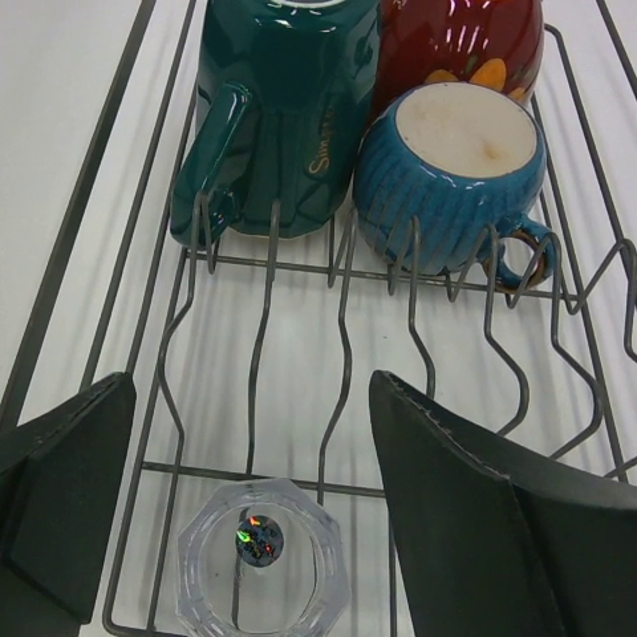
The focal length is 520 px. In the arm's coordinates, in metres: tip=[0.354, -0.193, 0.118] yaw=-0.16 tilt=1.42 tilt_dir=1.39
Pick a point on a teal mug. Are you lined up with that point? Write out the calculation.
Teal mug: at (287, 69)
Spot straight below the gripper: (234, 475)
Offset right in the image ≈ 0.013 m
Offset up in the image ≈ 0.121 m
Image right, in the arm's axes = (cos(yaw), sin(yaw)) = (cos(-0.16), sin(-0.16)) = (0.987, -0.159)
Image up, in the arm's axes = (-sin(yaw), cos(yaw)) = (0.159, 0.987)
Move = offset right × image right + offset up × image up = 0.013 × (0.987, -0.159) + 0.121 × (0.159, 0.987) = (0.032, 0.117) m
Target = tip + move = (0.354, -0.193) + (0.032, 0.117) = (0.386, -0.076) m
Distance to move = √(0.032² + 0.117²) = 0.121 m
Lined up (within 0.02 m)? 0.121 ≥ 0.02, so no
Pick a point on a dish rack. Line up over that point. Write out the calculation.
Dish rack: at (567, 297)
Spot straight below the gripper: (234, 475)
Offset right in the image ≈ 0.185 m
Offset up in the image ≈ 0.100 m
Image right, in the arm's axes = (cos(yaw), sin(yaw)) = (cos(-0.16), sin(-0.16)) = (0.987, -0.159)
Image up, in the arm's axes = (-sin(yaw), cos(yaw)) = (0.159, 0.987)
Move = offset right × image right + offset up × image up = 0.185 × (0.987, -0.159) + 0.100 × (0.159, 0.987) = (0.198, 0.069) m
Target = tip + move = (0.354, -0.193) + (0.198, 0.069) = (0.552, -0.124) m
Distance to move = √(0.198² + 0.069²) = 0.210 m
Lined up already (within 0.02 m)? 0.210 ≥ 0.02, so no
